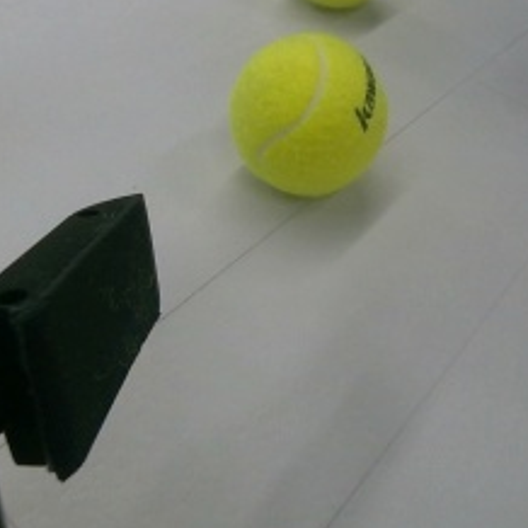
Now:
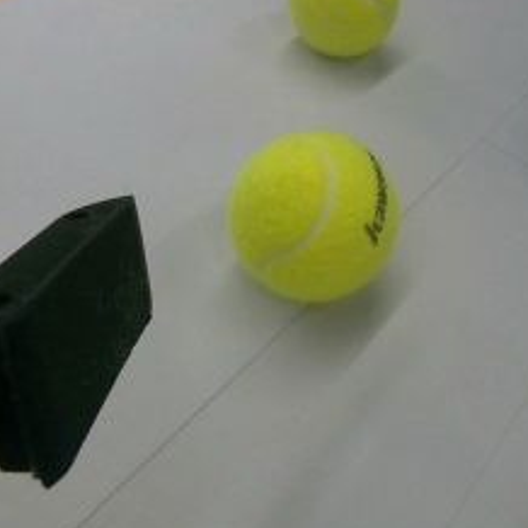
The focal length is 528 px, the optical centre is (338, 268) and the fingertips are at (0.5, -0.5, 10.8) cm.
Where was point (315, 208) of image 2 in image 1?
[309, 89]
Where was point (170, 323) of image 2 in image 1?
[173, 215]
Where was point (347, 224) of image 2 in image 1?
[339, 105]
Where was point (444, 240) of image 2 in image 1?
[433, 157]
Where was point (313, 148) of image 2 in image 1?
[308, 41]
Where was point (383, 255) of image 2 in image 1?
[374, 148]
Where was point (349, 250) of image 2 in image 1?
[341, 131]
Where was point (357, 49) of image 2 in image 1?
[350, 0]
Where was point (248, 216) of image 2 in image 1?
[247, 103]
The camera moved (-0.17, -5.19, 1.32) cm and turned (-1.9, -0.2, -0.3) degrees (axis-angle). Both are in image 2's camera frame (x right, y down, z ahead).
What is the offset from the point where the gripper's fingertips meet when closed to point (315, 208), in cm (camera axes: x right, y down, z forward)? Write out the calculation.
Same point in image 1: (309, 89)
Lens distortion: small
Without the rotation = (309, 89) rotated by (1.9, 0.2, 0.3) degrees = (312, 69)
Shift in y = 69 - 208 = -139 px
Pixels from centre = 69 - 268 = -199 px
Depth = (focal length × move down - pixels from centre × move ahead) / shift = (528 × (-5.19) - (-199) × 1.32) / (-139) = (-2740.32 - (-262.68)) / (-139) = -2477.64 / (-139) = 17.8 cm
Right of the camera = (x - centre x) × depth / focal length = (315 - 338) × 17.8 / 528 = -0.8 cm
Down from the camera = (y - centre y) × depth / focal length = (208 - 268) × 17.8 / 528 = -2.0 cm
From the fingertips = (right, down, depth) - fingertips = (-0.8, -2.0, 17.8) - (0.5, -0.5, 10.8) = (-1.3, -1.5, 7.0) cm
Between the fingers? no
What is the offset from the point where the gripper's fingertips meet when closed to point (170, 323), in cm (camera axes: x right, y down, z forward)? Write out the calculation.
Same point in image 1: (173, 215)
Lens distortion: small
Without the rotation = (173, 215) rotated by (1.9, 0.2, 0.3) degrees = (175, 196)
Shift in y = 196 - 323 = -127 px
Pixels from centre = 196 - 268 = -72 px
Depth = (focal length × move down - pixels from centre × move ahead) / shift = (528 × (-5.19) - (-72) × 1.32) / (-127) = (-2740.32 - (-95.04)) / (-127) = -2645.28 / (-127) = 20.8 cm
Right of the camera = (x - centre x) × depth / focal length = (170 - 338) × 20.8 / 528 = -6.6 cm
Down from the camera = (y - centre y) × depth / focal length = (323 - 268) × 20.8 / 528 = 2.2 cm
From the fingertips = (right, down, depth) - fingertips = (-6.6, 2.2, 20.8) - (0.5, -0.5, 10.8) = (-7.1, 2.7, 10.0) cm
Between the fingers? no
